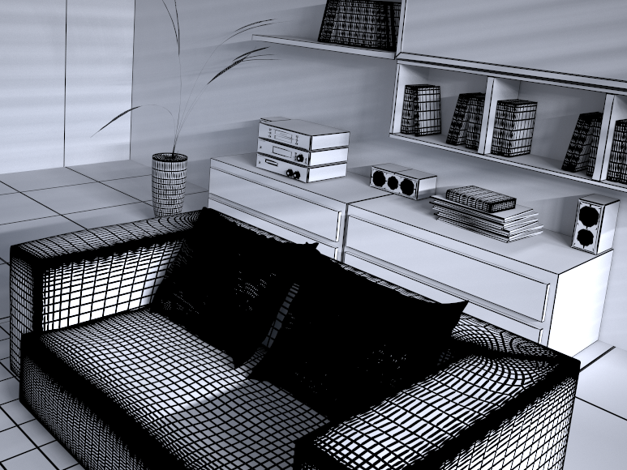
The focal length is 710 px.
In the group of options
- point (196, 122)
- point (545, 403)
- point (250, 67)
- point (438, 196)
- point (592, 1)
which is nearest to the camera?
point (545, 403)

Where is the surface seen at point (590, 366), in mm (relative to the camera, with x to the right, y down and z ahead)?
(1189, 558, 3213)

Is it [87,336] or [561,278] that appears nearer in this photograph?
[87,336]

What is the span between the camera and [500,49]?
10.5ft

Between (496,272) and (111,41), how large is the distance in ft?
12.7

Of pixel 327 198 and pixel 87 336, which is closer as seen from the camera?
pixel 87 336

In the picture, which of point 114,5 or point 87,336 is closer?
point 87,336

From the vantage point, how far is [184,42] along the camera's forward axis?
529 centimetres

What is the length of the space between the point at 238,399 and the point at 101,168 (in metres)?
4.01

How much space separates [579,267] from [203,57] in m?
3.18

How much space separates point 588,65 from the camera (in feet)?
9.64

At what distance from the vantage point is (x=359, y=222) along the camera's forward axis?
3.61 m

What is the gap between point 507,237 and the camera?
10.8ft

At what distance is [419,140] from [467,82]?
1.35ft

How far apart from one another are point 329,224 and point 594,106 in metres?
1.40

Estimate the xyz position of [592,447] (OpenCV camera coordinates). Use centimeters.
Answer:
(97, 73, 264)

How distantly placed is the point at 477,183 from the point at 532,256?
728mm

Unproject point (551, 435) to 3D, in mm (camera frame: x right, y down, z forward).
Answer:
(629, 524, 1993)

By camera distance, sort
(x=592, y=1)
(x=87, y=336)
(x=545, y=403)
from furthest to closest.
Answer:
(x=592, y=1) → (x=87, y=336) → (x=545, y=403)

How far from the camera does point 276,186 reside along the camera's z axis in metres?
4.02

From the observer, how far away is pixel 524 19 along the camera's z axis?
3.09m

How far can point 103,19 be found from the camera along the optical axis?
18.1 feet

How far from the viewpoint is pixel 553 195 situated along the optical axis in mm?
3482
